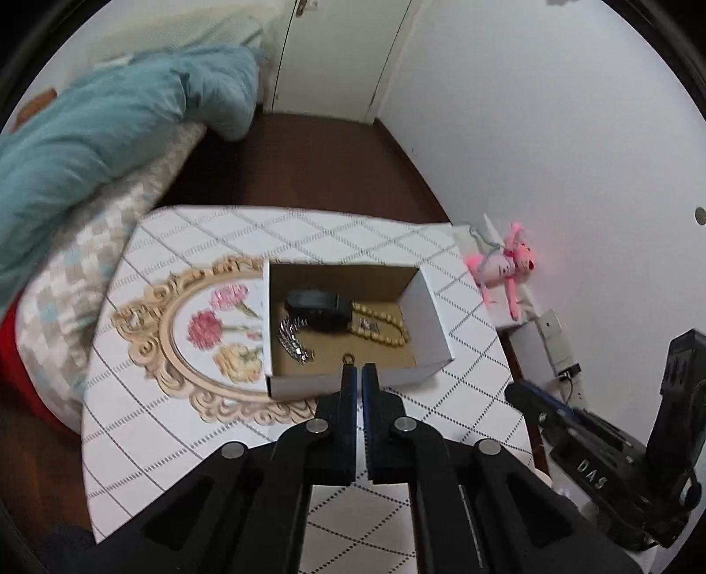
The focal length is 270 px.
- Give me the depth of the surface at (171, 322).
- Roughly 260mm
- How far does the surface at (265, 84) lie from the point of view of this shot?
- Roughly 1488mm
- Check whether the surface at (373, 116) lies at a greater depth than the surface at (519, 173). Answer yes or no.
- Yes
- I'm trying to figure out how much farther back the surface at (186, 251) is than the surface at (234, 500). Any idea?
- Roughly 268mm
